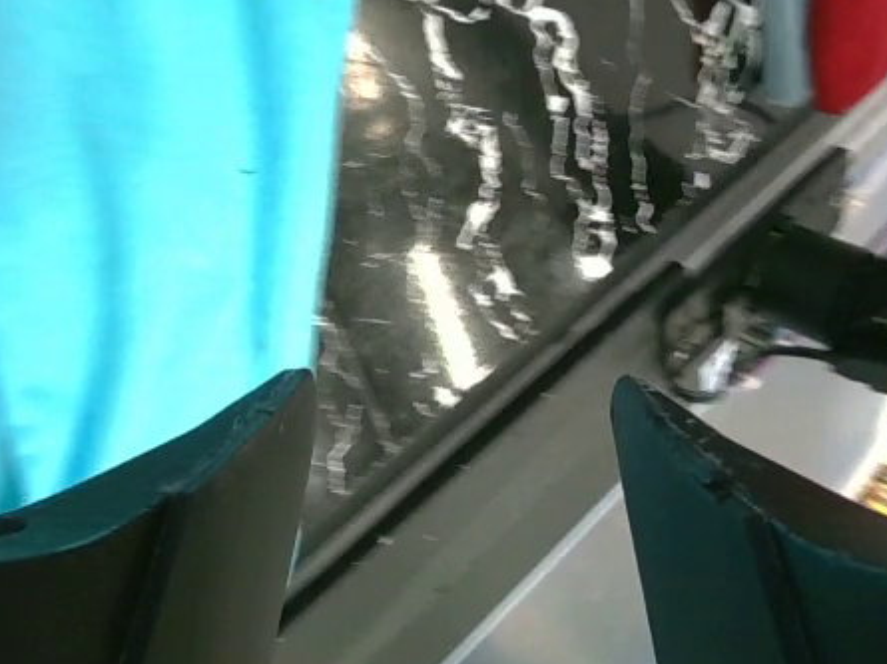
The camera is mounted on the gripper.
from the fingertips, is the turquoise cloth @ x=72, y=106 under 20 cm away
Yes

